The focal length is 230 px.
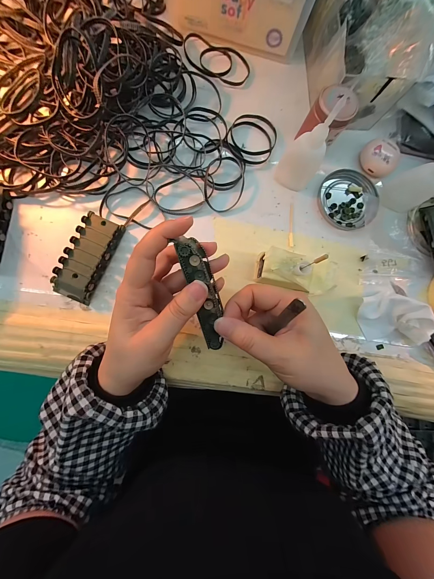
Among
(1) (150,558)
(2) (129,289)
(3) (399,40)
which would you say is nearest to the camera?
(2) (129,289)

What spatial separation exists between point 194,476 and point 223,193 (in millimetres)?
446

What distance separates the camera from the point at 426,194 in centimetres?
28.0

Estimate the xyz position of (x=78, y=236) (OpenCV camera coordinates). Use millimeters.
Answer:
(-153, -58, 256)

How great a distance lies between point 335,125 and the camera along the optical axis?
0.25 m

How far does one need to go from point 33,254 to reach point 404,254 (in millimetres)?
443

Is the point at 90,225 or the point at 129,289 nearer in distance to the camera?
the point at 129,289

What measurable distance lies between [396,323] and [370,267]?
74mm

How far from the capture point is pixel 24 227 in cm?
26.7

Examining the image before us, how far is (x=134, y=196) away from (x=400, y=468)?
402mm

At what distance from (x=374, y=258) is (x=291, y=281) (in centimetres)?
12.4

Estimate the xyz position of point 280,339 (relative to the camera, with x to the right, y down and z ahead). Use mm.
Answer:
(50, 39, 183)

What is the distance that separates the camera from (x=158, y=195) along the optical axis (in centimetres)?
28.4

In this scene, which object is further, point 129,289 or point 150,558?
point 150,558

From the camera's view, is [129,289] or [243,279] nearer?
[129,289]

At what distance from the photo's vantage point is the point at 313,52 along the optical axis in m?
0.30

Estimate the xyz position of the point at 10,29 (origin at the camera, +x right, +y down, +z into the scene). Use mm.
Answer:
(-240, -302, 270)

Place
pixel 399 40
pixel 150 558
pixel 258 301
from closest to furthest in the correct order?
1. pixel 258 301
2. pixel 399 40
3. pixel 150 558

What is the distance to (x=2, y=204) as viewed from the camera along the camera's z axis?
25.5cm

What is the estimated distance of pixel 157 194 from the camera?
0.930 feet

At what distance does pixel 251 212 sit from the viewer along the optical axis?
0.29 meters

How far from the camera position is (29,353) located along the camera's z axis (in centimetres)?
24.5

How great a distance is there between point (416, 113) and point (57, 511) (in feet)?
2.09
